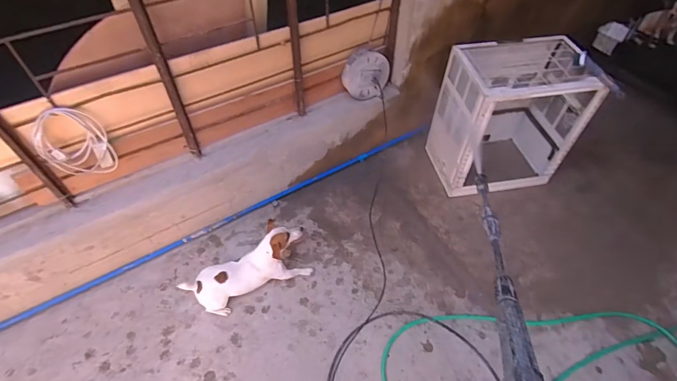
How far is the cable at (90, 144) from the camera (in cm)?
133.6
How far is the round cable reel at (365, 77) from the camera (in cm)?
180.4
